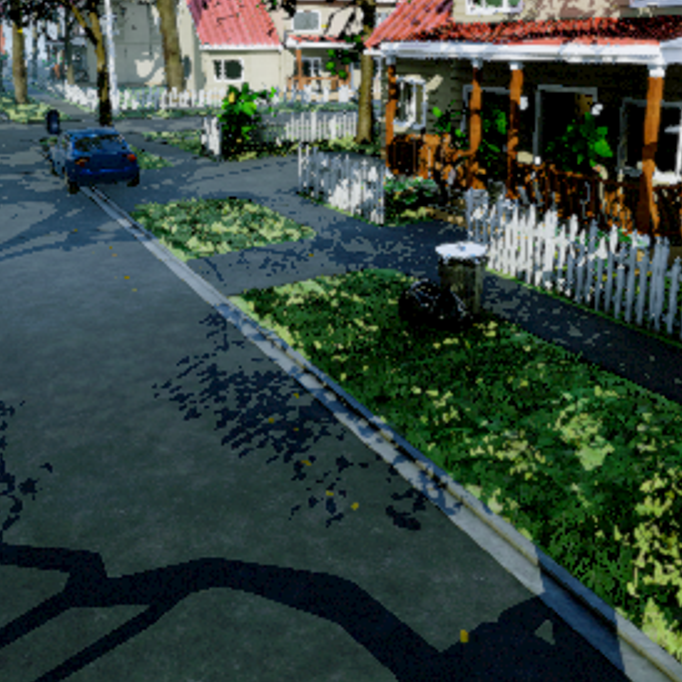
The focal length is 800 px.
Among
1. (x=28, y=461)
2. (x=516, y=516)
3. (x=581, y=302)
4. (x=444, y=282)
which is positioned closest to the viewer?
(x=516, y=516)

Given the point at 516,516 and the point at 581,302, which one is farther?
the point at 581,302

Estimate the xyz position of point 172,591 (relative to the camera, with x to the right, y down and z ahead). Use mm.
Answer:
(-1154, 1683, 5780)

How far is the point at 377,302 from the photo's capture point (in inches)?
444

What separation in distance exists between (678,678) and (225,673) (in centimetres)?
270

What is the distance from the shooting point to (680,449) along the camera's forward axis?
740 cm

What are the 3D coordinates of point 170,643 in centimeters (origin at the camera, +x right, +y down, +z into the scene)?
(-107, 186, 532)

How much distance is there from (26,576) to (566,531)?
402cm

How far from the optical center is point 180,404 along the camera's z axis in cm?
853

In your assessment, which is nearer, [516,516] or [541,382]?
[516,516]

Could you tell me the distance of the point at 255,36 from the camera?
48.2 meters

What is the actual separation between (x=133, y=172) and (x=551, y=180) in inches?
420

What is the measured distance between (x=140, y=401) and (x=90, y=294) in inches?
160

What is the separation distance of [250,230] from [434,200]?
160 inches

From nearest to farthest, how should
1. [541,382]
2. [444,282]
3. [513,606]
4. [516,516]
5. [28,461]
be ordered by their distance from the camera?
[513,606], [516,516], [28,461], [541,382], [444,282]

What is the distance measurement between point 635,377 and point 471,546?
141 inches

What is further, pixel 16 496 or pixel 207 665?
pixel 16 496

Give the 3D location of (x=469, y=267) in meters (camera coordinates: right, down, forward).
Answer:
(1.66, -1.00, 10.18)

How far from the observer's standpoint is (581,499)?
677cm

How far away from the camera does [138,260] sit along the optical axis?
13.9 meters

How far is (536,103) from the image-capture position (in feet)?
53.2

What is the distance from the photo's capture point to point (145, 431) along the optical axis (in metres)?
7.96

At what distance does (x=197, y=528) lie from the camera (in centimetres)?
646
